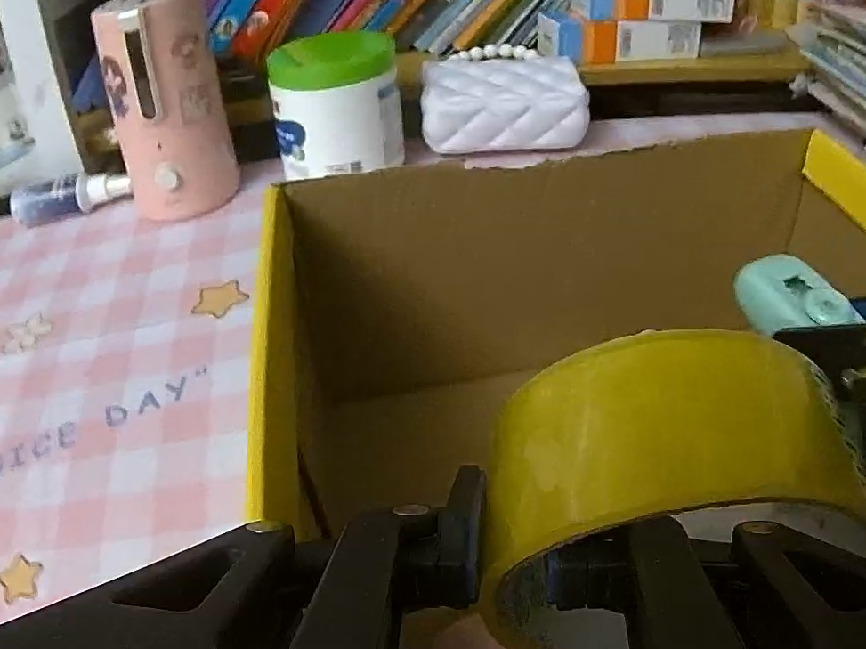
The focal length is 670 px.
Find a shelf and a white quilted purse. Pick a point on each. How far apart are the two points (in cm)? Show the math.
Shelf: at (661, 70), depth ~ 57.7 cm
White quilted purse: at (505, 102), depth ~ 46.9 cm
Difference in the image plane ~ 15.9 cm
Depth difference = 57.7 - 46.9 = 10.8 cm
Distance = sqrt(difference in the image plane**2 + depth difference**2) = sqrt(15.9**2 + 10.8**2) = 19.2 cm
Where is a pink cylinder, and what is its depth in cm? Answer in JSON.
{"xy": [166, 98], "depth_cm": 38.5}
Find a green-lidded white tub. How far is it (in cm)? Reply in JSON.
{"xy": [337, 107], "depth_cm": 41.4}
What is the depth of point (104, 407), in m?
0.303
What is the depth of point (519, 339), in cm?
30.9
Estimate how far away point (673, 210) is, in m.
0.287
